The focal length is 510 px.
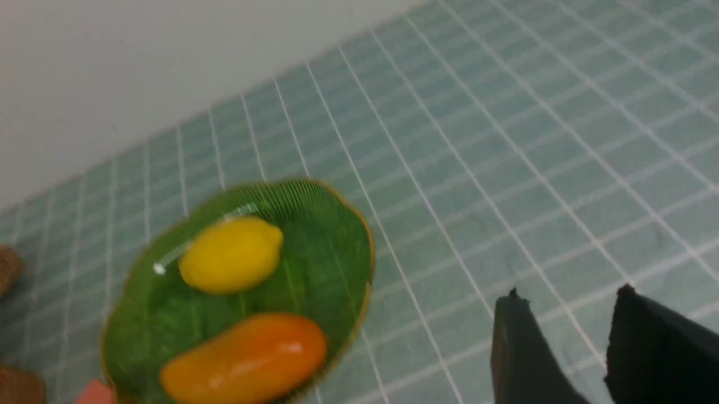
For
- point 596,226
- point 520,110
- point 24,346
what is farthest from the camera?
point 24,346

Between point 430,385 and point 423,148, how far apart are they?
9.08 inches

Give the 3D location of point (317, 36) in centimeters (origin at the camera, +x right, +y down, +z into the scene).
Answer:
(-6.7, -22.2, 64.8)

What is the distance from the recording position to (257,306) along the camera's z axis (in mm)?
464

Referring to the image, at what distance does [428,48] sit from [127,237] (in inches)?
16.15

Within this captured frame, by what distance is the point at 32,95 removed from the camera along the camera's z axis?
61.6 cm

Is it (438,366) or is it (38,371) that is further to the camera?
(38,371)

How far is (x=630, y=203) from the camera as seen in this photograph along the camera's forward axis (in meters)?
0.394

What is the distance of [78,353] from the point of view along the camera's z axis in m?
0.511

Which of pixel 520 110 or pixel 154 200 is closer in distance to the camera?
pixel 520 110

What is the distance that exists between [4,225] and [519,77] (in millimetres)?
693

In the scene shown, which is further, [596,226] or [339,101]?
[339,101]

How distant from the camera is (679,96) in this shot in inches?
17.07

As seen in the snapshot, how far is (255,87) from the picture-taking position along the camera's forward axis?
66.8 centimetres

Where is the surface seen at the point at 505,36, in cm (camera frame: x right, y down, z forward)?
(14.7, -19.0, 55.5)

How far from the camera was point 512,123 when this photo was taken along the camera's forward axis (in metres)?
0.480

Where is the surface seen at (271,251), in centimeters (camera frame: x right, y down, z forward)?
(-8.9, 3.6, 45.4)

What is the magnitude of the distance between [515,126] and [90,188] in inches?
21.45

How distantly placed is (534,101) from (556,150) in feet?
0.217

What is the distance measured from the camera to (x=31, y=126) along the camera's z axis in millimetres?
644

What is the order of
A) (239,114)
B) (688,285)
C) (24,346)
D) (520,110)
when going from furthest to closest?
(239,114) → (24,346) → (520,110) → (688,285)

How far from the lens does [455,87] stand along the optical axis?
53.7cm

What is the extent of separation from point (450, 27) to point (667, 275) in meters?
0.373
